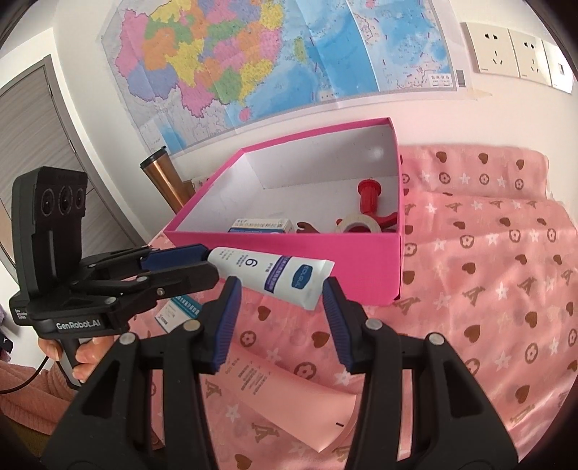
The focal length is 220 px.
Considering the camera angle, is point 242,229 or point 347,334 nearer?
point 347,334

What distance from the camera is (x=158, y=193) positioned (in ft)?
2.953

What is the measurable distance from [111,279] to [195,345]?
139 millimetres

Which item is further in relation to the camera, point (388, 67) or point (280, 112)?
point (280, 112)

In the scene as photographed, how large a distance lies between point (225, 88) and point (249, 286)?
16.88 inches

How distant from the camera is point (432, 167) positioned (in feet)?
0.942

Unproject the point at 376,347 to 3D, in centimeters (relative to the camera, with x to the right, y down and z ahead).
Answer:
(3.3, 4.1, 6.2)

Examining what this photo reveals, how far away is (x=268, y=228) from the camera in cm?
32.4

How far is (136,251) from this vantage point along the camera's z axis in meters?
0.167

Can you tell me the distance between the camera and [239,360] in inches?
7.14

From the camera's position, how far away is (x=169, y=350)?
6.0 cm

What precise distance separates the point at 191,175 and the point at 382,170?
0.570 meters

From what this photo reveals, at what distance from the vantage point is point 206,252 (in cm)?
17.7

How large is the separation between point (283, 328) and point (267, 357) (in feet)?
0.124

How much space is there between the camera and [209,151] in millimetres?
555

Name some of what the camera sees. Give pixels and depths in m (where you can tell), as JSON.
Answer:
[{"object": "copper flask", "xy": [164, 177], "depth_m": 0.510}, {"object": "grey door", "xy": [33, 119]}, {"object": "pink sheet", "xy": [488, 253]}]

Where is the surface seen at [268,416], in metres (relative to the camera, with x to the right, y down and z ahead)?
(-0.010, 0.161, 0.137)

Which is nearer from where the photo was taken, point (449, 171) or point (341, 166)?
point (449, 171)
